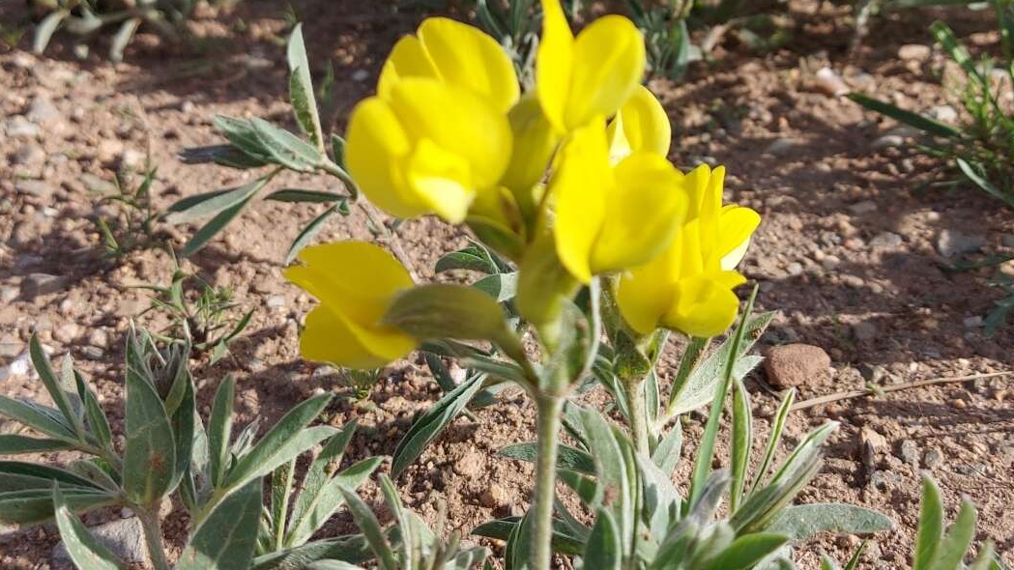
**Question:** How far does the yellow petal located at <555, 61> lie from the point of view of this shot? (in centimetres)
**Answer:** Roughly 23.0 cm

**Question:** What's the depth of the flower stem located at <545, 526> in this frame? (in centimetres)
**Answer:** Roughly 25.6 cm

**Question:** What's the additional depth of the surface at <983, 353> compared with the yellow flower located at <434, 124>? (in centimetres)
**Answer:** Roughly 17.4 cm

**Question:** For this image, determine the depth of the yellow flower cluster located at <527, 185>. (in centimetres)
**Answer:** Roughly 23.5 cm

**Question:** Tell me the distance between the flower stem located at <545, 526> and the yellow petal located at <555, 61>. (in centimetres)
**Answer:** Roughly 6.7 cm

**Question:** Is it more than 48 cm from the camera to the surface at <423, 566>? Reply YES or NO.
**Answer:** NO

